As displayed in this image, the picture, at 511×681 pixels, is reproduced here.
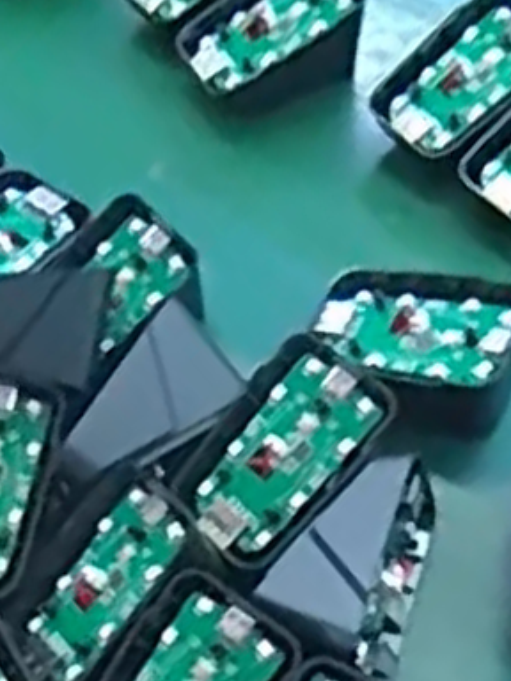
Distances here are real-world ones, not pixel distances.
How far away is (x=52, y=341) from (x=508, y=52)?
21.3 centimetres

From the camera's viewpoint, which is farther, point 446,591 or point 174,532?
point 446,591

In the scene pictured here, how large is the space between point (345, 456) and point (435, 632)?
64 millimetres

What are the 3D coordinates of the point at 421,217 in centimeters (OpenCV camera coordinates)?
(6.2, -4.6, 48.2)

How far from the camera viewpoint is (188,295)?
438 millimetres

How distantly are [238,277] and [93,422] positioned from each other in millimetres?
124

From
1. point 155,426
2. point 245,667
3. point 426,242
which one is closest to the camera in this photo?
point 245,667

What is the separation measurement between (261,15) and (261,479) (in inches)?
8.17

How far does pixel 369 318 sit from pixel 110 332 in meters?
0.086

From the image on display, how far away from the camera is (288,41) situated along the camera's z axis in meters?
0.494

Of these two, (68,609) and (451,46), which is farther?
(451,46)

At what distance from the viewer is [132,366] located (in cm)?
38.4

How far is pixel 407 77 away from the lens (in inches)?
19.02

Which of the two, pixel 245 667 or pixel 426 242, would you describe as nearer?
pixel 245 667

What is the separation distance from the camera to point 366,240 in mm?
489

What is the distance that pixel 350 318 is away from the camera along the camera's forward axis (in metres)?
0.418

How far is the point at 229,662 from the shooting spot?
0.341m

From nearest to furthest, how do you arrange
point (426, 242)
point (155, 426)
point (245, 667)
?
point (245, 667), point (155, 426), point (426, 242)

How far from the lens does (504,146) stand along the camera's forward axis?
46.2 cm

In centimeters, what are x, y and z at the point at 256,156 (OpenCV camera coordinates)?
(0.0, -7.3, 51.2)

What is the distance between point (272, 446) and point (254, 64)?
6.82 inches

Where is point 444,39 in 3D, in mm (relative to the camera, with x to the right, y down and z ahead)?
(70, -111, 487)

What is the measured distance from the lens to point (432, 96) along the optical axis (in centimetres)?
47.9
